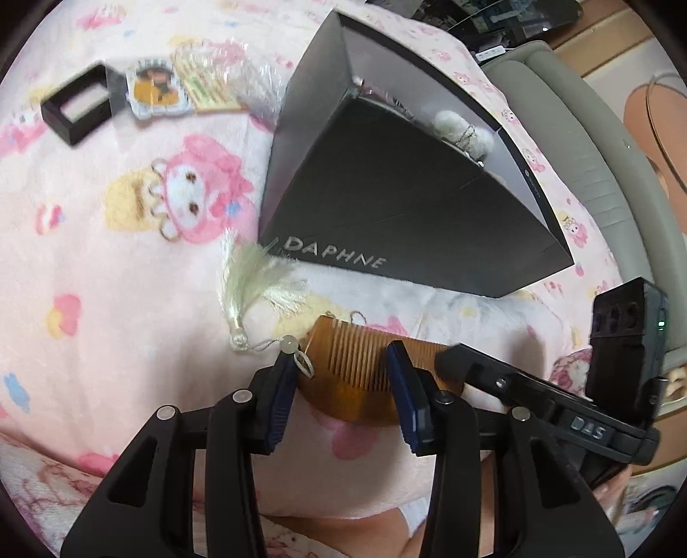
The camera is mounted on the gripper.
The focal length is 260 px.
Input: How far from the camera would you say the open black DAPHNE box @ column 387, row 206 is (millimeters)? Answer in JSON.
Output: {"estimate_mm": 117}
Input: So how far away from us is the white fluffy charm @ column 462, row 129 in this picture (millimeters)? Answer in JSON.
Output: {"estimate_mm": 299}
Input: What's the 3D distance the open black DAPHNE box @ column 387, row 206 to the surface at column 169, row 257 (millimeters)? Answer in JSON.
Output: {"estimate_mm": 110}
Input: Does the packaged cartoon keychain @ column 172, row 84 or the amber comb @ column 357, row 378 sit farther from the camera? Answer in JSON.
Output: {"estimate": "packaged cartoon keychain"}
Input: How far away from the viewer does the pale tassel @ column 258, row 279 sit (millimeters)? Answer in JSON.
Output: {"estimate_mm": 135}
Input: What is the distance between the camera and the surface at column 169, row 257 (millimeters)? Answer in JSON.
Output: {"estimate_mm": 113}
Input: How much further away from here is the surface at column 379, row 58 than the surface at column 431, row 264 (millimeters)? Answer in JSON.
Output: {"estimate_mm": 70}
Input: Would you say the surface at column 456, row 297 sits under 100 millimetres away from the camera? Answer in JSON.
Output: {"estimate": false}
